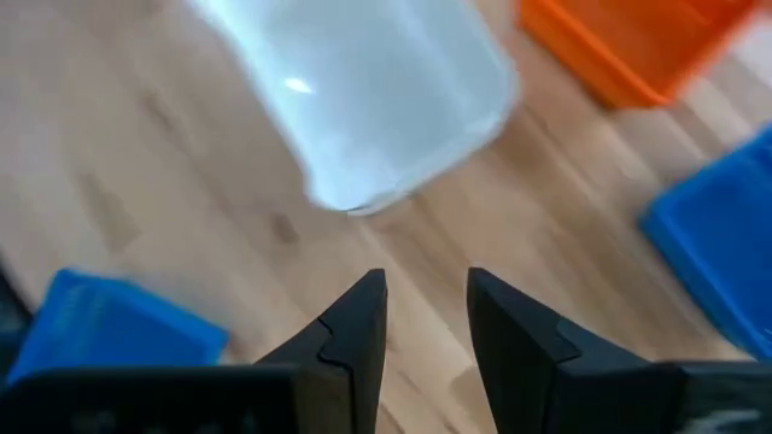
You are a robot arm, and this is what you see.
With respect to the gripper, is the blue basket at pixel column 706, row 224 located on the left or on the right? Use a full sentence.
To reach the blue basket at pixel column 706, row 224, the hand has to go right.

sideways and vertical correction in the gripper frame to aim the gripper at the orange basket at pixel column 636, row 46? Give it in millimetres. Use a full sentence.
Aligning the claw with the orange basket at pixel column 636, row 46 in the gripper's frame takes 203 millimetres to the right and 78 millimetres up.

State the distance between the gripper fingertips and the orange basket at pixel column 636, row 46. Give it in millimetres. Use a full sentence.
Right now, the orange basket at pixel column 636, row 46 is 352 millimetres from the gripper tips.

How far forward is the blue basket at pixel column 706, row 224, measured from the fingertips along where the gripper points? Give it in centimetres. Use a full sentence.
The approach-axis offset between the TCP and the blue basket at pixel column 706, row 224 is 20.7 centimetres.

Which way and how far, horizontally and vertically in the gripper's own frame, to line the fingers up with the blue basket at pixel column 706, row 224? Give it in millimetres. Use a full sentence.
The in-plane displacement from the gripper axis to the blue basket at pixel column 706, row 224 amounts to 252 millimetres to the right and 63 millimetres down.

